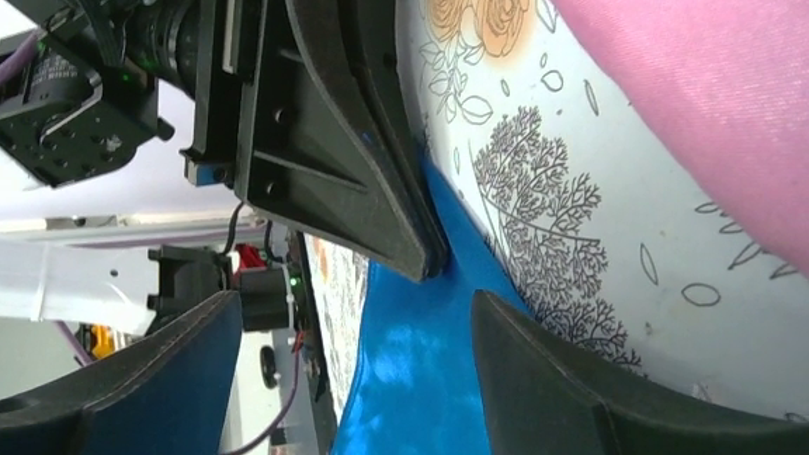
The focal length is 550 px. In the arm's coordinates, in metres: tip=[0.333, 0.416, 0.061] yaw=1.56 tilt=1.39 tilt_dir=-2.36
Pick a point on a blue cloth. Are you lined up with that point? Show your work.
Blue cloth: pixel (410, 452)
Spot straight below the gripper: (496, 293)
Error right in the picture ~ -0.074 m
Error up in the picture ~ -0.087 m
Picture right, in the arm's axes = (cos(yaw), sin(yaw)) = (cos(1.56), sin(1.56)) = (0.011, 1.000)
Picture up, in the arm's axes = (-sin(yaw), cos(yaw)) = (-1.000, 0.011)
Move = error right * picture right + error up * picture up = -0.074 * (0.011, 1.000) + (-0.087) * (-1.000, 0.011) = (0.086, -0.075) m
New position = tip + move = (0.333, 0.416) + (0.086, -0.075) = (0.419, 0.341) m
Distance to move = sqrt(0.086**2 + (-0.075)**2) = 0.114 m
Lined up (within 0.02 m)? 0.114 >= 0.02, so no
